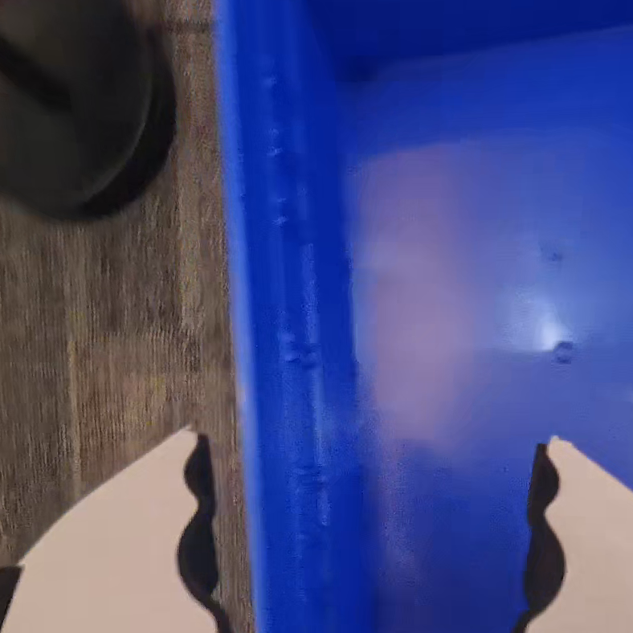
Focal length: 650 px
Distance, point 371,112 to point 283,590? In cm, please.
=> Straight line: 21.4 centimeters.
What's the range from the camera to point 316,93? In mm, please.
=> 298 millimeters or so.
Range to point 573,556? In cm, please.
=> Close to 8.5 centimeters.
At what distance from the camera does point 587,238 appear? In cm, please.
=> Looks like 28.2 centimeters.
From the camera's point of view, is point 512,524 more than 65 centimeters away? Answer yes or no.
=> no
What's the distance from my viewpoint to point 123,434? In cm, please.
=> Estimated at 116.8 centimeters.
